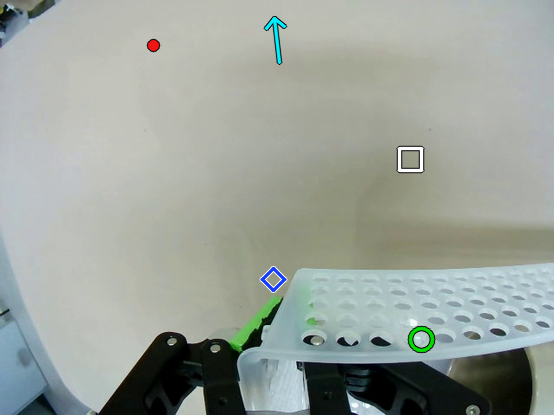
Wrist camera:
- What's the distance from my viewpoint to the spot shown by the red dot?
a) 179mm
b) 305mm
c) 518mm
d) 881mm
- a)
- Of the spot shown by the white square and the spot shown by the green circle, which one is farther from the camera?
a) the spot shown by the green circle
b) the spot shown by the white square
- b)
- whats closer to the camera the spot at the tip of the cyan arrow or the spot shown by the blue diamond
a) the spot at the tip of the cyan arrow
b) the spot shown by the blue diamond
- a)
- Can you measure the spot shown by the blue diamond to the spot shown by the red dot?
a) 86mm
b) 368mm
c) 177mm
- c)
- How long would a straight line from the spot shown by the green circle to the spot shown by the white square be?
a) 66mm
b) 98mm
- b)
